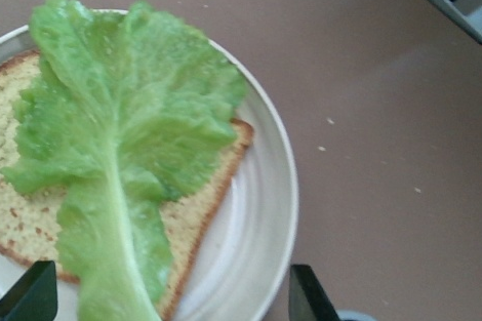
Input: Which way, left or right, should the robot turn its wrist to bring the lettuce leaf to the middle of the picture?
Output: left
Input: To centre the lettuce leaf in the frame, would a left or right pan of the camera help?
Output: left
